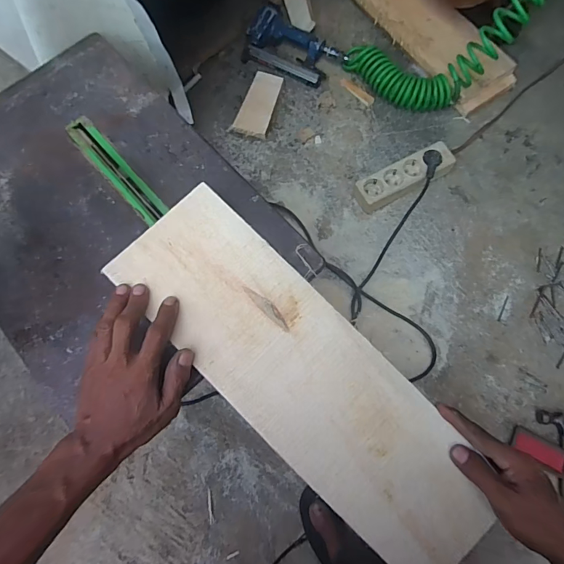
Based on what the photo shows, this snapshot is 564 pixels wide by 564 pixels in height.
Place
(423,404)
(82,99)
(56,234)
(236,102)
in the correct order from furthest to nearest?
(236,102)
(82,99)
(56,234)
(423,404)

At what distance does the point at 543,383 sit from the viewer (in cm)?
60.8

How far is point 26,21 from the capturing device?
1.721 ft

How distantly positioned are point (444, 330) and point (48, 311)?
58.4 cm

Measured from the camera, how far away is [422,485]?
1.298ft

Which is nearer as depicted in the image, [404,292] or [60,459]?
[60,459]

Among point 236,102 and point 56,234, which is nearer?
point 56,234

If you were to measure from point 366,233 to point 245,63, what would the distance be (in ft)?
1.537

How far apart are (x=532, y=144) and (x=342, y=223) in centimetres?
42.5

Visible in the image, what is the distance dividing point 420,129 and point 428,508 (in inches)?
26.68

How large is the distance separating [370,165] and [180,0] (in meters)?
0.531

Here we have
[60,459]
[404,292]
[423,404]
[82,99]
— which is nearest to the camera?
[60,459]

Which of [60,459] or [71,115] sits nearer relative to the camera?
[60,459]

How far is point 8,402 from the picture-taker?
0.671 m

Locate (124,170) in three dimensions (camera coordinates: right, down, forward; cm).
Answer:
(-20.4, -14.6, 50.9)

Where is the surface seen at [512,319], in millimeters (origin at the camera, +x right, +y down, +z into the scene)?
(406, 65, 645)

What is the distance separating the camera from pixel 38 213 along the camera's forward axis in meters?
0.498

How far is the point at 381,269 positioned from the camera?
0.686 metres

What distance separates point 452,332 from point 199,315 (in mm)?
444

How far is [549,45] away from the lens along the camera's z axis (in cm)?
77.4

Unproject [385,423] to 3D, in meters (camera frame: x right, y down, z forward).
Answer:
(0.111, 0.151, 0.407)

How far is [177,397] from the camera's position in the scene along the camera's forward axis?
40.5 cm

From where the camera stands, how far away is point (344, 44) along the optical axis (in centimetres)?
83.4
